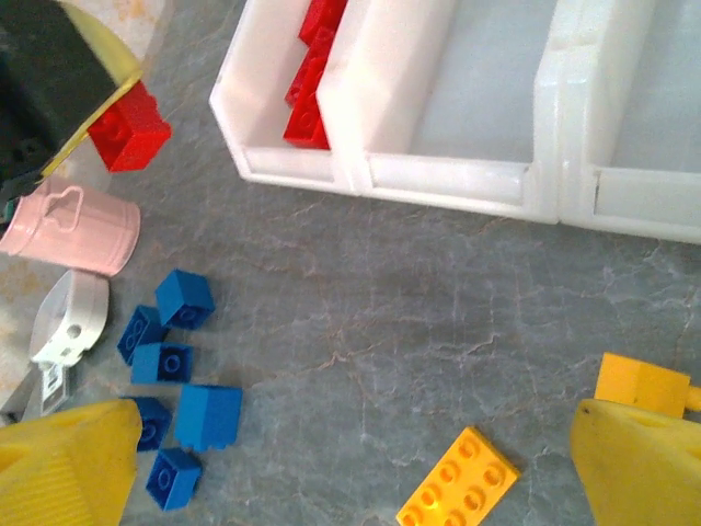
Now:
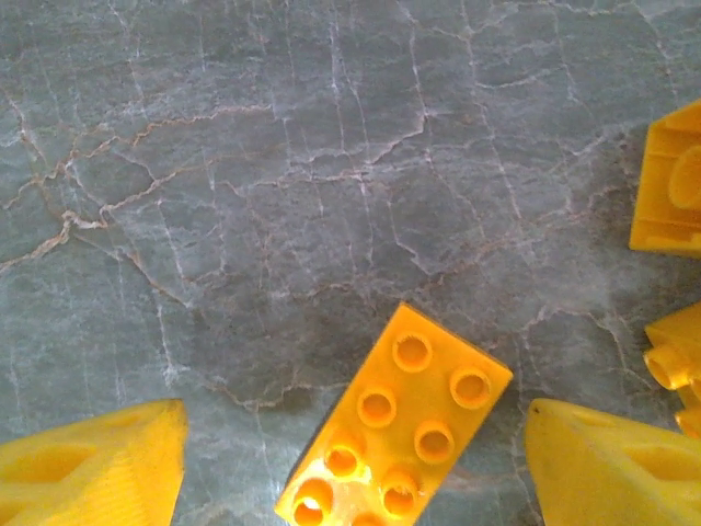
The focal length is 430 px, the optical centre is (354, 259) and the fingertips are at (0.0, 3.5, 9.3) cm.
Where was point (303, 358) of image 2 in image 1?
[423, 444]
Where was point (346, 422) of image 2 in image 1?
[433, 480]
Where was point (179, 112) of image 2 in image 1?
[386, 316]
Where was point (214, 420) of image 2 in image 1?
[377, 465]
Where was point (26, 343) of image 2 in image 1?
[308, 407]
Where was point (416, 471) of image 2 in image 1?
[462, 513]
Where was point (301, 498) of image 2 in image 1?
[407, 512]
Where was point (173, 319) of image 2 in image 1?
[368, 411]
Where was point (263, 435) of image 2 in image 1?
[398, 479]
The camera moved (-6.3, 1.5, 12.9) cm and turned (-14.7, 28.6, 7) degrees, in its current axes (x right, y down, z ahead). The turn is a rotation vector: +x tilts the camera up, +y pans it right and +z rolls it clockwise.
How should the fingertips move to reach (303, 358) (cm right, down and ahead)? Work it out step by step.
In image 1: (423, 444)
Lens distortion: small
Corrected for the turn = (423, 444) rotated by (14.7, -28.6, -7) degrees = (219, 330)
Disparity in x = 219 - 303 = -84 px
Pixels from centre = 219 - 354 = -135 px
Depth = (focal length · move right - pixels from centre · move ahead) / disparity = (430 · (-6.3) - (-135) · 12.9) / (-84) = (-2709 - (-1741.5)) / (-84) = -967.5 / (-84) = 11.5 cm
Right of the camera = (x - centre x) · depth / focal length = (303 - 354) · 11.5 / 430 = -1.4 cm
Down from the camera = (y - centre y) · depth / focal length = (358 - 259) · 11.5 / 430 = 2.6 cm
From the fingertips = (right, down, depth) - fingertips = (-1.4, 2.6, 11.5) - (0.0, 3.5, 9.3) = (-1.4, -0.9, 2.2) cm
Would the fingertips close on that exact spot? no
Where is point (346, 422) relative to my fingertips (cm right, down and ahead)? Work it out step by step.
In image 1: (433, 480)
Lens distortion: small
Corrected for the turn = (433, 480) rotated by (14.7, -28.6, -7) degrees = (234, 359)
Disparity in x = 234 - 346 = -112 px
Pixels from centre = 234 - 354 = -120 px
Depth = (focal length · move right - pixels from centre · move ahead) / disparity = (430 · (-6.3) - (-120) · 12.9) / (-112) = (-2709 - (-1548)) / (-112) = -1161 / (-112) = 10.4 cm
Right of the camera = (x - centre x) · depth / focal length = (346 - 354) · 10.4 / 430 = -0.2 cm
Down from the camera = (y - centre y) · depth / focal length = (422 - 259) · 10.4 / 430 = 3.9 cm
From the fingertips = (right, down, depth) - fingertips = (-0.2, 3.9, 10.4) - (0.0, 3.5, 9.3) = (-0.2, 0.4, 1.1) cm
Would the fingertips close on that exact spot? maybe
